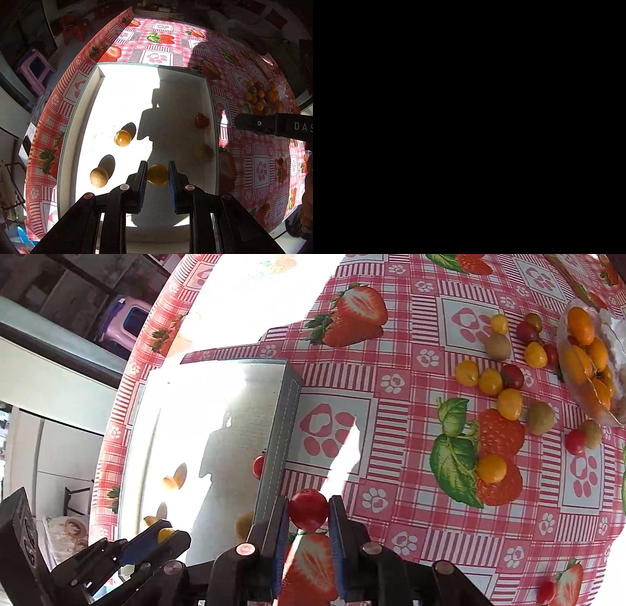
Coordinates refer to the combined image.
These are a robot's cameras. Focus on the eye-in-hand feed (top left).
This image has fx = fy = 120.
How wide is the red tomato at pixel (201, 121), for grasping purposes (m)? Approx. 0.025 meters.
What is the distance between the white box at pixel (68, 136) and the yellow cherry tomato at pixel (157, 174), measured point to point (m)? Approx. 0.132 meters.
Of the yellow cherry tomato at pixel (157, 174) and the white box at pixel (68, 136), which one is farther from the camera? The white box.
